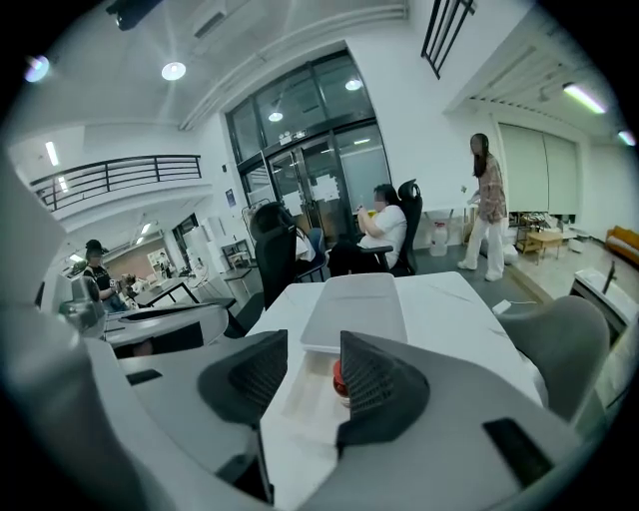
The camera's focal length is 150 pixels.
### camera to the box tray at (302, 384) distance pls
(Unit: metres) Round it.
Depth: 0.2 metres.

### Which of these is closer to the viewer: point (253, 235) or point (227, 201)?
Going with point (253, 235).

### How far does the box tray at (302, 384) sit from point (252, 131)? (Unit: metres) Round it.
Estimated: 4.7 metres.

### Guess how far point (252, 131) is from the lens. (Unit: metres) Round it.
About 3.0 metres.

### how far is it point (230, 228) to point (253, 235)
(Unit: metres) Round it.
4.0 metres

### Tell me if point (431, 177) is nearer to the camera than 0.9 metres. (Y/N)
N

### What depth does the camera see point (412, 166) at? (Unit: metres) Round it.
The depth is 2.1 metres.

